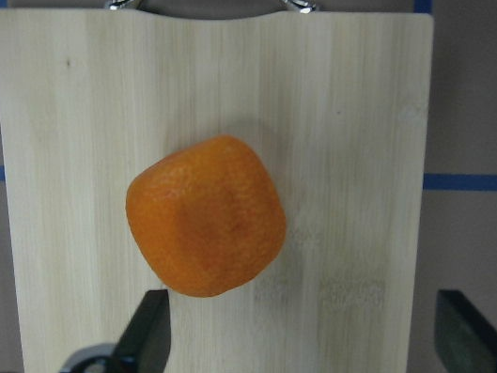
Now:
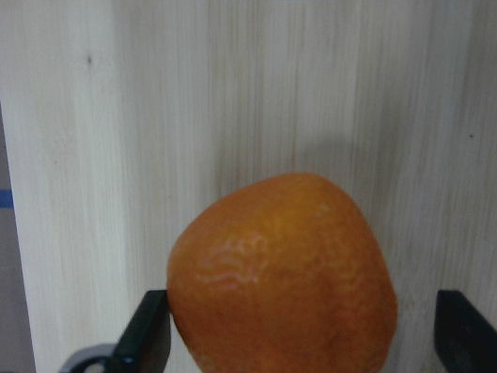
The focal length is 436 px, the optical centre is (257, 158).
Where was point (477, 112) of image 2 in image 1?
[339, 97]
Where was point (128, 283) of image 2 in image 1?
[96, 234]
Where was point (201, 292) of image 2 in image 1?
[152, 204]
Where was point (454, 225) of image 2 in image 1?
[330, 176]
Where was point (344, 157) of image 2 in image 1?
[253, 130]
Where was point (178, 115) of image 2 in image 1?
[135, 103]
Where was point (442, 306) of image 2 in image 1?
on the gripper
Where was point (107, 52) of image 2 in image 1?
[82, 58]
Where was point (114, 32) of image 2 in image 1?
[87, 43]
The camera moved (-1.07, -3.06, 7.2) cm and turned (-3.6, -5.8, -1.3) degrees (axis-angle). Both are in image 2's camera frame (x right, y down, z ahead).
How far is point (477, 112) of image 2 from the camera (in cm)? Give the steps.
In image 1: (339, 97)
Lens distortion: small
With the camera's turn undone = (339, 97) rotated by (3.6, 5.8, 1.3) degrees = (389, 69)
Shift in x = 389 - 477 = -88 px
Pixels from centre = 389 - 257 = 132 px
Depth = (focal length × move right - pixels from centre × move ahead) / shift = (436 × (-1.07) - 132 × 7.2) / (-88) = (-466.52 - 950.4) / (-88) = -1416.92 / (-88) = 16.1 cm
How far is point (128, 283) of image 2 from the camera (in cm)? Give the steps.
In image 1: (96, 234)
Lens distortion: small
With the camera's turn undone = (96, 234) rotated by (3.6, 5.8, 1.3) degrees = (144, 201)
Shift in y = 201 - 283 = -82 px
Pixels from centre = 201 - 158 = 43 px
Depth = (focal length × move down - pixels from centre × move ahead) / shift = (436 × (-3.06) - 43 × 7.2) / (-82) = (-1334.16 - 309.6) / (-82) = -1643.76 / (-82) = 20.0 cm
